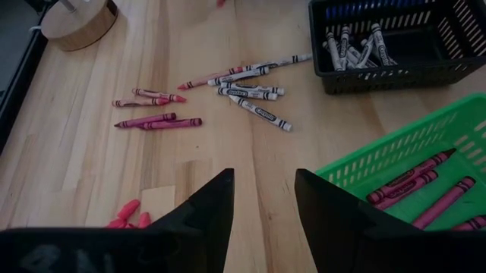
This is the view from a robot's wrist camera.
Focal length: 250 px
**Would the maroon crayon near (437, 159) be left of centre in a horizontally flipped copy of this image?**
yes

**Suppose the maroon crayon near (437, 159) moved straight down the image without any sideways drift. Would it end up in the right half of the frame?**
yes

